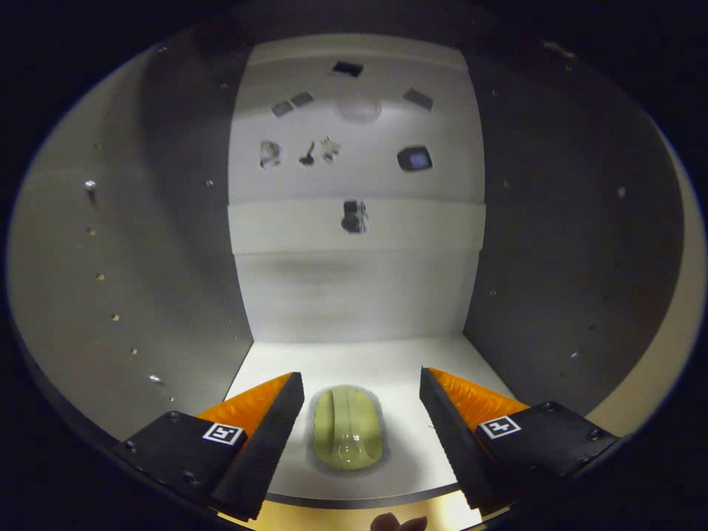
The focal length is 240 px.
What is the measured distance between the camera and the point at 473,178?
293mm

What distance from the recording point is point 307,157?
27.6cm

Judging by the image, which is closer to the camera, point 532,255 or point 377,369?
point 532,255

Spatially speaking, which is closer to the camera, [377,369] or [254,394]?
[254,394]

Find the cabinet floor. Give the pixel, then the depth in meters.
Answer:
(355, 361), 0.306 meters

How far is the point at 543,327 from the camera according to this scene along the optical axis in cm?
18.7

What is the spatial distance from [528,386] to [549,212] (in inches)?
8.76

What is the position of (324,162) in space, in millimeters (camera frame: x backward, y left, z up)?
(-280, 37, 150)

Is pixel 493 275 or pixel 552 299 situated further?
pixel 493 275

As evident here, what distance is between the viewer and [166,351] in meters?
0.141

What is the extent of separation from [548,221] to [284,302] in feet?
1.135

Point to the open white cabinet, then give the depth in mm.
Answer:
(355, 287), 328 mm

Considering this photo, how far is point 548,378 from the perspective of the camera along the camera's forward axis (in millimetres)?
161

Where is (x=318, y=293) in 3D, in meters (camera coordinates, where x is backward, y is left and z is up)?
(-0.326, 0.048, -0.043)

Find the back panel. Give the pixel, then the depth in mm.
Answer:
(355, 147), 277 mm

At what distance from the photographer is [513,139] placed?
0.681 ft

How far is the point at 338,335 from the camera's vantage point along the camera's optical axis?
1.147 ft

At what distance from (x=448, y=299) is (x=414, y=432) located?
0.746 ft

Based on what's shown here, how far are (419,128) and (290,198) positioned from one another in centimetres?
20.5

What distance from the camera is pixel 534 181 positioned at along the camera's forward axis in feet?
0.638
